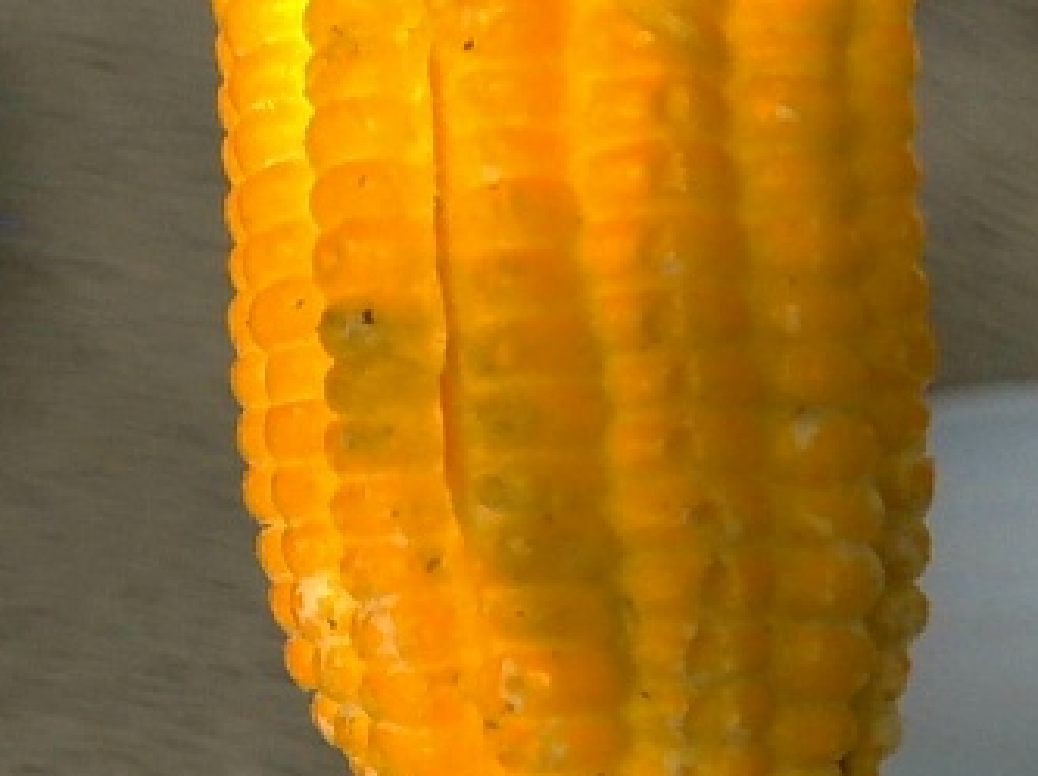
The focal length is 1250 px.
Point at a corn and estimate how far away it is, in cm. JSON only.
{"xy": [565, 51], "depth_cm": 7.1}
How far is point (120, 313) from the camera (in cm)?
27.9
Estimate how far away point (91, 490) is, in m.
0.27
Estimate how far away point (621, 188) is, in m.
0.07
